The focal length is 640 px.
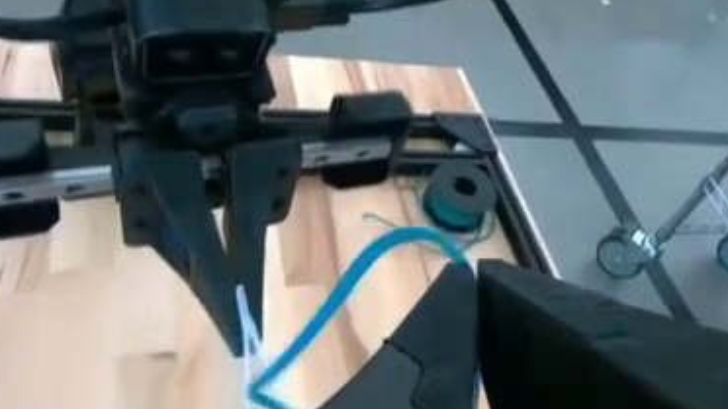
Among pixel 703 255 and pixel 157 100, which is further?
pixel 703 255

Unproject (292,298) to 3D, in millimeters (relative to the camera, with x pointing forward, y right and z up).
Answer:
(533, -57, -77)

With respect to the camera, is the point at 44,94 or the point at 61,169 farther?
the point at 44,94

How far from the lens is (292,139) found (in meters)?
0.271

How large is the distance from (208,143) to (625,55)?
248.6 centimetres

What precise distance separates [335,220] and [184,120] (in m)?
0.349

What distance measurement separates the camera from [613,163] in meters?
1.931

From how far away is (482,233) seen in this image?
62.8 cm

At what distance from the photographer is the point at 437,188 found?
613 millimetres

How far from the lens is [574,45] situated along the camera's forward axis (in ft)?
7.739

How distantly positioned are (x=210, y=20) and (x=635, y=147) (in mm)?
2035

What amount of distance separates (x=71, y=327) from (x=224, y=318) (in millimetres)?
295

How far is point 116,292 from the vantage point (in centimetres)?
50.1

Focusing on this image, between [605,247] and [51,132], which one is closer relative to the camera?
[51,132]

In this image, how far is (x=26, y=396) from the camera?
0.439 meters

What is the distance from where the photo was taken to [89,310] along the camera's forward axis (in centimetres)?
48.7

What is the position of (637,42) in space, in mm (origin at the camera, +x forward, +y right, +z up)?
(2513, 1133, 672)

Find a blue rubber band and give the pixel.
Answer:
(351,288)
